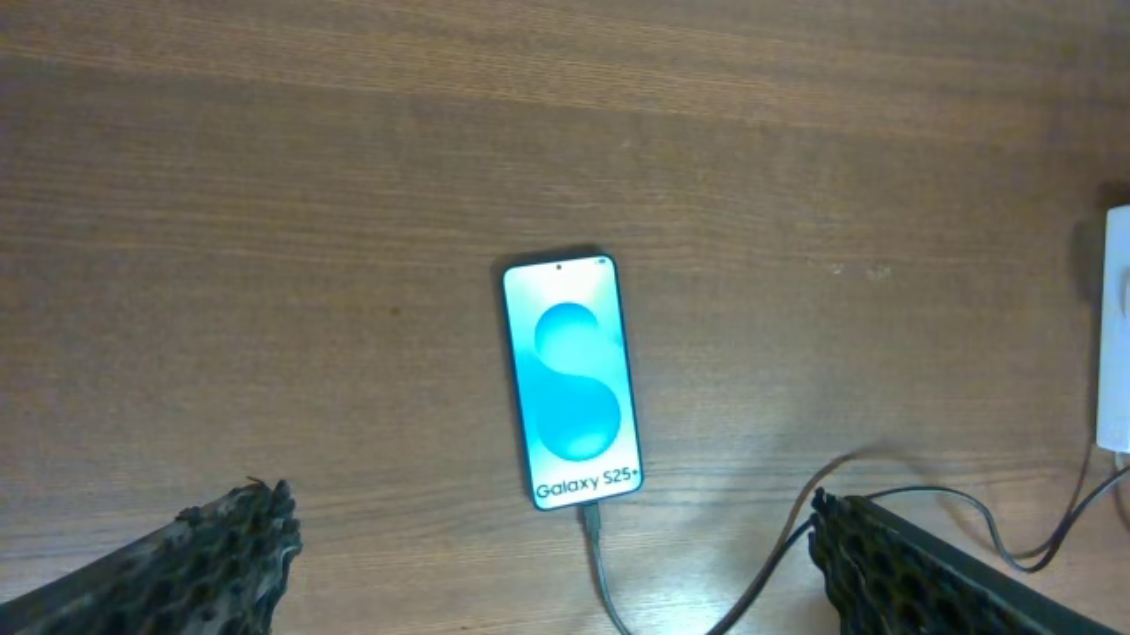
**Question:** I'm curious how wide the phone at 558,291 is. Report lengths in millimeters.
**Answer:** The estimated width of the phone at 558,291 is 72 millimeters.

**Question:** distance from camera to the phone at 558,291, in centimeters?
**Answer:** The estimated depth of the phone at 558,291 from the camera is 36.2 centimeters.

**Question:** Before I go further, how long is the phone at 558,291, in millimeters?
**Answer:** Measured along its longest side, the phone at 558,291 is about 158 millimeters.

